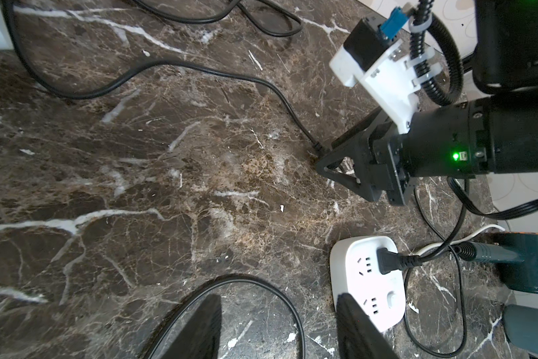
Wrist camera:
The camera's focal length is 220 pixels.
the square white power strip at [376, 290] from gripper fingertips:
21 centimetres
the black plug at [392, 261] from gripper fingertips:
22 centimetres
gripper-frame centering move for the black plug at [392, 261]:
right: 14 centimetres / down: 11 centimetres
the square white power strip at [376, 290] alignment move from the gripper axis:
right: 12 centimetres / down: 14 centimetres
